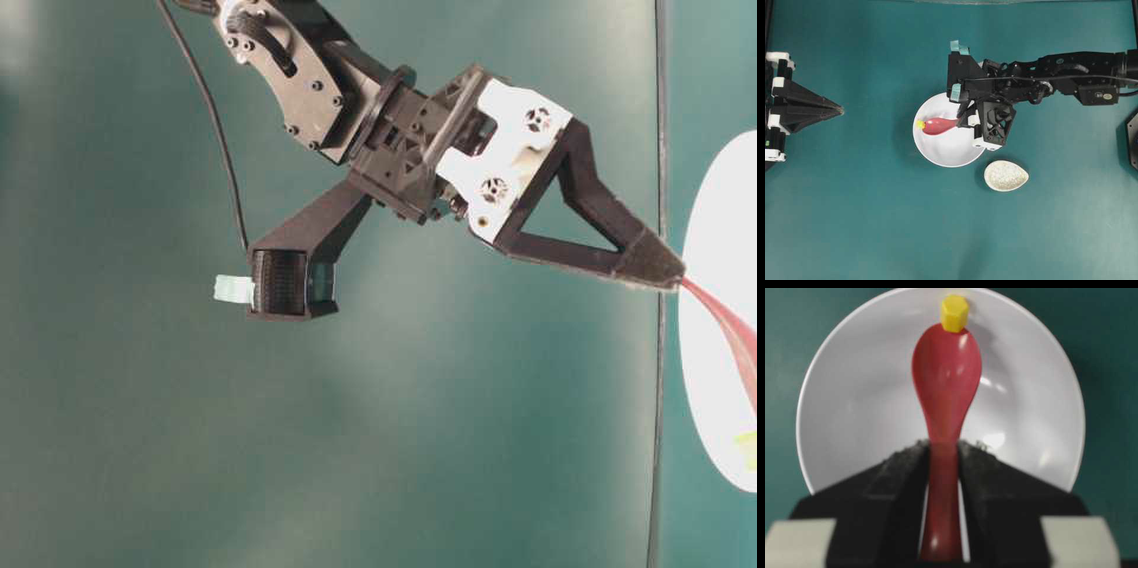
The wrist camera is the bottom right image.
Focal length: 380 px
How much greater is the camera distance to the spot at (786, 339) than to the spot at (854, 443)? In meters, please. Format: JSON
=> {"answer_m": 0.04}
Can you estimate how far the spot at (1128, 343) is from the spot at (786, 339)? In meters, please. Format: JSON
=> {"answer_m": 0.24}
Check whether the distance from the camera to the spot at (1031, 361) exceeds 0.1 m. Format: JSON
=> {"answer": true}
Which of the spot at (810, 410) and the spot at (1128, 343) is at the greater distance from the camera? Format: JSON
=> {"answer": "spot at (1128, 343)"}
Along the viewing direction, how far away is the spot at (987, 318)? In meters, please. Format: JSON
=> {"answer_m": 0.21}
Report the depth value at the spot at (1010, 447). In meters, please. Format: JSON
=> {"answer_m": 0.24}
